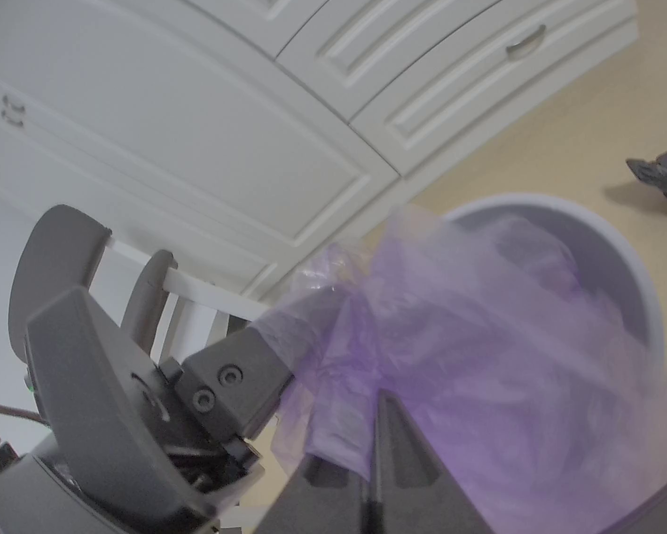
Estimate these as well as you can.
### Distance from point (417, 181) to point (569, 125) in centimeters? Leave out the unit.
37.3

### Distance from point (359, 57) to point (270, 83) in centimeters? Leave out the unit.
16.6

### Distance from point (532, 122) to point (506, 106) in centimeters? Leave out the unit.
7.1

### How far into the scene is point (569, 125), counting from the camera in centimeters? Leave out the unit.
31.1

